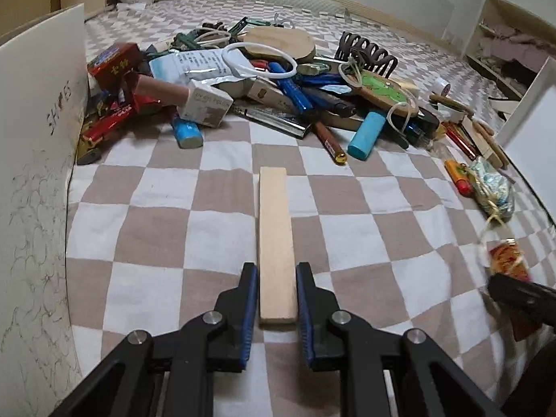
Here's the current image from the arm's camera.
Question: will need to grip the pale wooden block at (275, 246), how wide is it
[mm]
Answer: Approximately 19 millimetres.

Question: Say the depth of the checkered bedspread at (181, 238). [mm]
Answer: Depth: 127 millimetres.

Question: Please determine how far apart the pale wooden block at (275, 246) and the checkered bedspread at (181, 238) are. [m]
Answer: Close to 0.052 metres.

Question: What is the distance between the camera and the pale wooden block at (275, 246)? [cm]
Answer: About 12.7 centimetres.

